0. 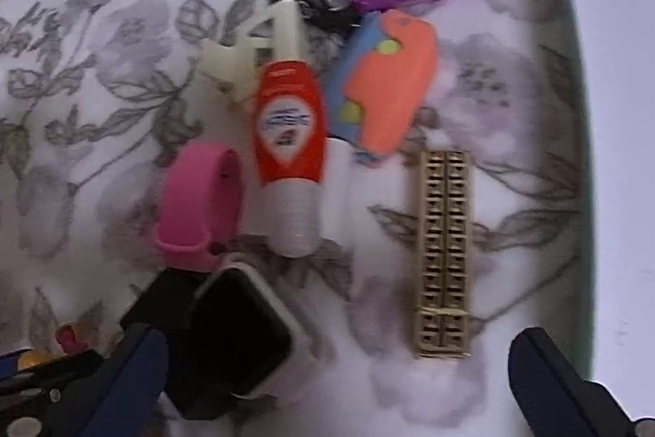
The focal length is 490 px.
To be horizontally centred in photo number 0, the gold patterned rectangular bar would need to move left.
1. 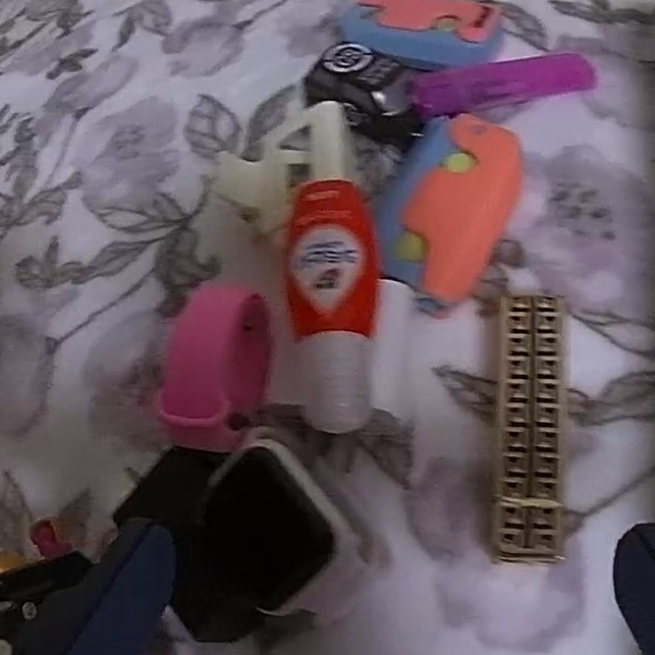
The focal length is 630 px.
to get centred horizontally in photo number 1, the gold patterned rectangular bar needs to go left.
